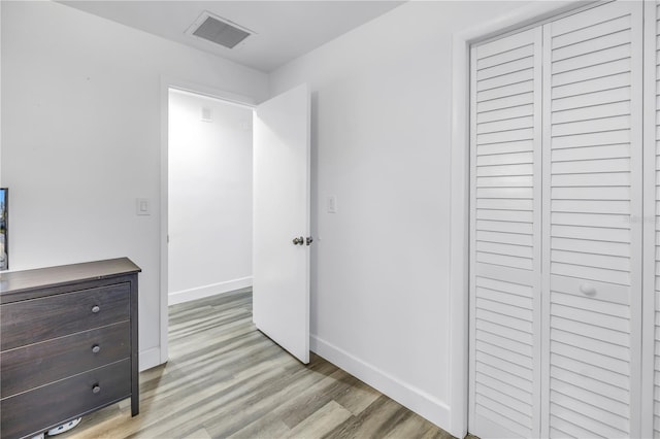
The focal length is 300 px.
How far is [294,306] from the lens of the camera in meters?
2.37

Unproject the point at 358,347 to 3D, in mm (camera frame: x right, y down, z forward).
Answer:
(201, 908, 2145)

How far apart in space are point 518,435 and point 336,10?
2526 mm

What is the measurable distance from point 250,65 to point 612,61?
2.49m

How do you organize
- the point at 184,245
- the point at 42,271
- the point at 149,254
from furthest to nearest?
the point at 184,245
the point at 149,254
the point at 42,271

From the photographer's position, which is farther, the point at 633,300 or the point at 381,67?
the point at 381,67

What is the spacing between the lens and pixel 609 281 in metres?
1.20

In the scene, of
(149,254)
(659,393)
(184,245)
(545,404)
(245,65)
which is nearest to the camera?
(659,393)

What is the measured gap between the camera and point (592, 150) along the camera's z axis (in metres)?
1.23

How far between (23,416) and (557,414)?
2447mm

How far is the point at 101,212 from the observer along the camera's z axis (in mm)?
2045

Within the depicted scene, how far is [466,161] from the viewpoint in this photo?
156 cm

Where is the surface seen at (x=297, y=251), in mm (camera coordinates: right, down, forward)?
(-249, 249, 2320)

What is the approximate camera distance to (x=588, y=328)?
4.11ft

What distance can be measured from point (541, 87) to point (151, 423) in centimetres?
260

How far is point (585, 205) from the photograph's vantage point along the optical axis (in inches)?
49.4

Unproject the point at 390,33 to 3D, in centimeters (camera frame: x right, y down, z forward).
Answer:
(37, -116, 188)

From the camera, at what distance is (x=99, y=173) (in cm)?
204

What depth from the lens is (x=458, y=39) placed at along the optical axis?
154 centimetres

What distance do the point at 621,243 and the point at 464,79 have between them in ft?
3.25

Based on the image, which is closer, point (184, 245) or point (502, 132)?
point (502, 132)

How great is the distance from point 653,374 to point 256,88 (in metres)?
3.11

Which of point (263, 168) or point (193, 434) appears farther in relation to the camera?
point (263, 168)
